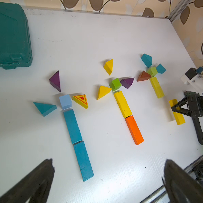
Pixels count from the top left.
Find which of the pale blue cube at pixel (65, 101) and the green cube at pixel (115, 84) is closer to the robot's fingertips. The pale blue cube
